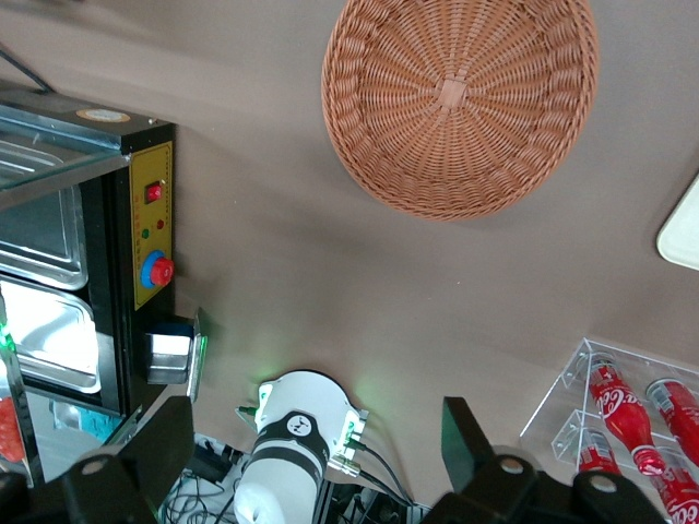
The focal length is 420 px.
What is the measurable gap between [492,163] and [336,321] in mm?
333

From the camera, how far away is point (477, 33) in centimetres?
46.7

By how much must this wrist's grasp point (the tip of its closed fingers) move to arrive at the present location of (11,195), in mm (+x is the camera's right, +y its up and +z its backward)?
(-268, 112, -183)

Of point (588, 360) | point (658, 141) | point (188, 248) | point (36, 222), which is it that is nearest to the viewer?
point (658, 141)

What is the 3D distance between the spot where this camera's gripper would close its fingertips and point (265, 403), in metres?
0.589

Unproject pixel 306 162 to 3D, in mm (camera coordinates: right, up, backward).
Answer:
(-63, 144, -576)

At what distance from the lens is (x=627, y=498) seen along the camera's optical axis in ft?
0.300

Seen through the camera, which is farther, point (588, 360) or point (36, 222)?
point (588, 360)

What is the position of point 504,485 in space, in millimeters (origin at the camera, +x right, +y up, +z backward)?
(35, -50, -97)

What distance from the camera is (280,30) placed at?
510 mm

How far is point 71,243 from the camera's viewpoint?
567 millimetres

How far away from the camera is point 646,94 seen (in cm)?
47.4

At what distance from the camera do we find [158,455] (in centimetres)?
12.2

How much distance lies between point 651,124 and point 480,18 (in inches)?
9.21

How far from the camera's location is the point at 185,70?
549mm

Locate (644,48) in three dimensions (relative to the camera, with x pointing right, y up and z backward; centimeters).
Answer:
(31.6, 23.7, -45.6)

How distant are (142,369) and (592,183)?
0.706 metres

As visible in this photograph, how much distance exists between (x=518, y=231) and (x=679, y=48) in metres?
0.253

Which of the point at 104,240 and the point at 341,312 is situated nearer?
the point at 104,240

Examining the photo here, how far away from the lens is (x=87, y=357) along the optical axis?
0.655m

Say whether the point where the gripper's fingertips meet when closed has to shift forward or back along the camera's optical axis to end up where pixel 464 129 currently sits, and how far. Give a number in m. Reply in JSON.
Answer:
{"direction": "forward", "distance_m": 0.345}

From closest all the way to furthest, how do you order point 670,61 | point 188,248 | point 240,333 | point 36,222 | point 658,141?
point 670,61
point 658,141
point 36,222
point 188,248
point 240,333

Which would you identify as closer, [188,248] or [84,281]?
[84,281]

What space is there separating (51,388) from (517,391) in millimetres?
752

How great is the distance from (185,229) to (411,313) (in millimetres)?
372

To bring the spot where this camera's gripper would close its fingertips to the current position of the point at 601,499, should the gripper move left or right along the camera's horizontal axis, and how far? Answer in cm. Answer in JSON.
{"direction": "right", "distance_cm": 6.6}

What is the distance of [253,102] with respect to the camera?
1.813 feet
